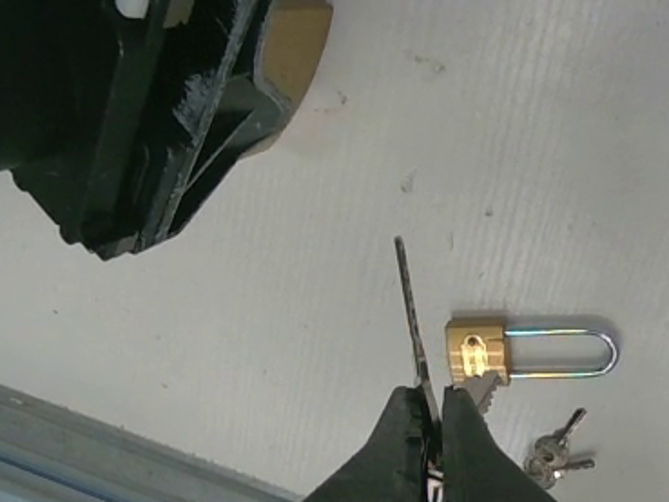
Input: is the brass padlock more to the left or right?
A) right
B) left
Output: A
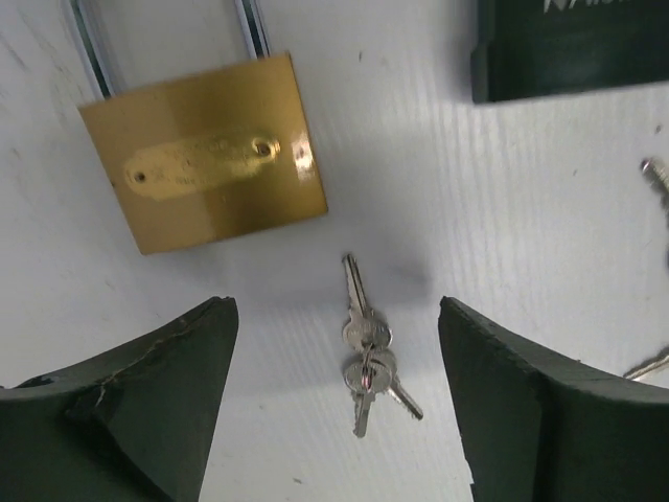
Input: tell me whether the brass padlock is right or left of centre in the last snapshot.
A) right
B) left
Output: B
